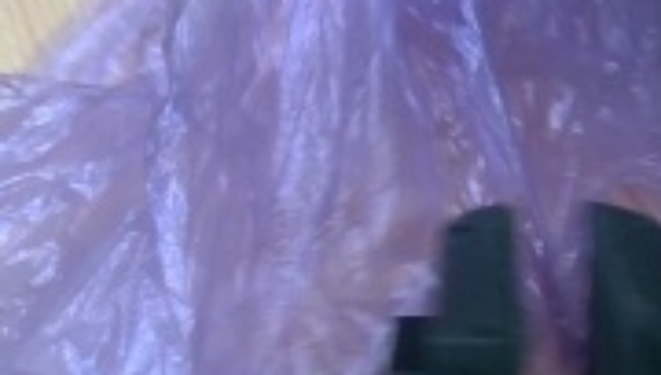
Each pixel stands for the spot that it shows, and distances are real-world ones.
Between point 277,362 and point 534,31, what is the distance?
3.45 inches

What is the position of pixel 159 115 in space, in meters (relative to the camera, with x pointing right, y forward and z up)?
(-0.031, 0.161, 0.013)

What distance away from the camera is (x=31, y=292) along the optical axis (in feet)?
0.434

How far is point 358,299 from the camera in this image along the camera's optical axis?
12.2cm

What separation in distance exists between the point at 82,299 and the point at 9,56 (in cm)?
9.4

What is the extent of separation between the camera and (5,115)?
6.63 inches

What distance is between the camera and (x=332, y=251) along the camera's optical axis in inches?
5.11

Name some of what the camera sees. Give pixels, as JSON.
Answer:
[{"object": "bag", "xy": [310, 137]}]

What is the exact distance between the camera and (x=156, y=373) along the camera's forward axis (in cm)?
11.5

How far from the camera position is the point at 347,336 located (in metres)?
0.116

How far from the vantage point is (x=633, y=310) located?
0.242 feet

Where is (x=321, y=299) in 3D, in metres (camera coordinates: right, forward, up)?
(-0.001, 0.122, -0.017)

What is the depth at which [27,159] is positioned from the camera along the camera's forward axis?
0.157 m

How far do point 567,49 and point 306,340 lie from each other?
3.24 inches

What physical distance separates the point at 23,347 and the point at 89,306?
0.034 ft
